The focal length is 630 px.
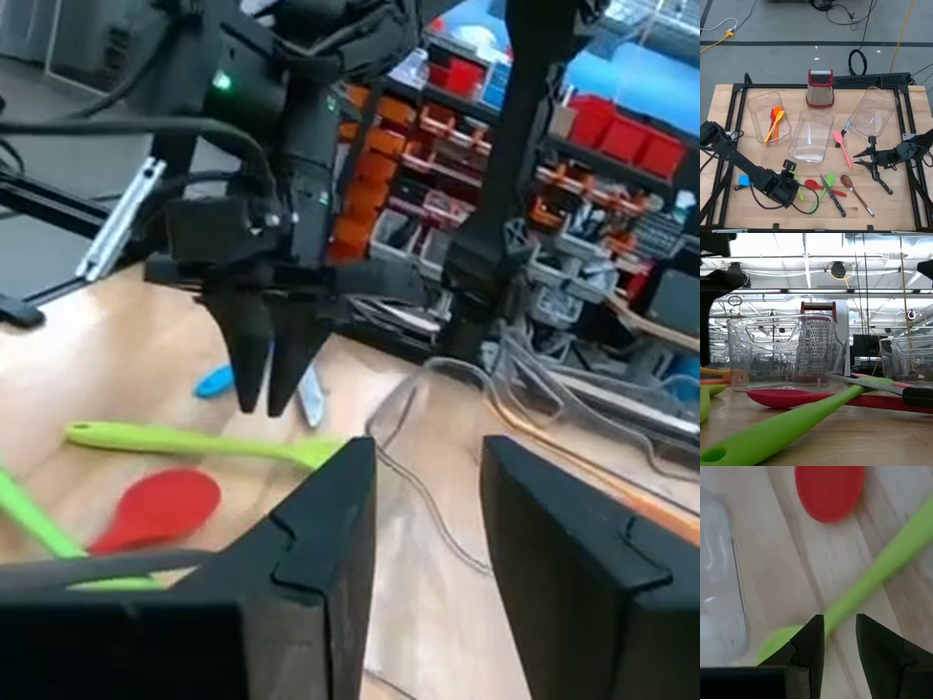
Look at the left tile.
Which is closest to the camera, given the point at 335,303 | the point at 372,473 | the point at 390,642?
the point at 372,473

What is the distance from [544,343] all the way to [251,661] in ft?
8.031

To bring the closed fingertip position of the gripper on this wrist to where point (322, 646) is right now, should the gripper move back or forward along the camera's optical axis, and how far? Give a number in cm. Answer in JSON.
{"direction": "back", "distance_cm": 5.5}

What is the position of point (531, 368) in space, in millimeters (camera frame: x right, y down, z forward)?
(206, 21, 704)

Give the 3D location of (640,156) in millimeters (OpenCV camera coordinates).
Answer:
(985, -655, 2086)

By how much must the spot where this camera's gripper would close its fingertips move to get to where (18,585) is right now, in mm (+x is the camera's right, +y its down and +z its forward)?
(-140, 72, 132)

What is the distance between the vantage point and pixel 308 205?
378mm

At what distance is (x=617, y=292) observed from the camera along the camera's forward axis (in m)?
2.349

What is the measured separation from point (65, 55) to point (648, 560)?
20.550 feet

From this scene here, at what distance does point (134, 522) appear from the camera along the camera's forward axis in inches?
12.01

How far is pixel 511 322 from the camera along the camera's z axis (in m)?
0.680

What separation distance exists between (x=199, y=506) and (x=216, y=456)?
0.228 feet

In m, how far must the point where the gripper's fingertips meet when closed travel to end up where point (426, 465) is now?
0.387

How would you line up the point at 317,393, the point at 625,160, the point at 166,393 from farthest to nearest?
the point at 625,160 → the point at 317,393 → the point at 166,393

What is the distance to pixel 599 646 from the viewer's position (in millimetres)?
62

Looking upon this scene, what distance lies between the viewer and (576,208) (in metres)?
2.152

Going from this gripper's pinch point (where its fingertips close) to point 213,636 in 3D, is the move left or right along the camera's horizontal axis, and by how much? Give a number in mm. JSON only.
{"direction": "left", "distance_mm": 21}

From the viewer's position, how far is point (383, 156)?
2.538 metres

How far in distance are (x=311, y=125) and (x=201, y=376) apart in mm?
212

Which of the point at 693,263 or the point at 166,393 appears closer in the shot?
the point at 166,393

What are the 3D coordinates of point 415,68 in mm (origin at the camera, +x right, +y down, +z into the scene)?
(257, -1098, 2438)

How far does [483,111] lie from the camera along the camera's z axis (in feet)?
7.002

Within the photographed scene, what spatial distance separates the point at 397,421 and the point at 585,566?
47.7 cm

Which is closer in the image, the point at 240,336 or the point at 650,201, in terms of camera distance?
the point at 240,336

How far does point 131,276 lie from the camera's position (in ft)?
2.077

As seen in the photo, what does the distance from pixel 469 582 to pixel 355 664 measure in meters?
0.319

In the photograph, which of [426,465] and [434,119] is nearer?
[426,465]
